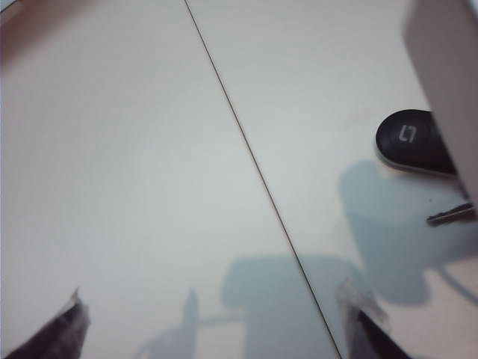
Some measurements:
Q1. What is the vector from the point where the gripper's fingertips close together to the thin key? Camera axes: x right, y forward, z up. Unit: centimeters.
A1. [12.5, 8.5, 2.1]

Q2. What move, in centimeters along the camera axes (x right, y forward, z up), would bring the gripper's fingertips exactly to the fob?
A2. [10.0, 9.4, 5.9]

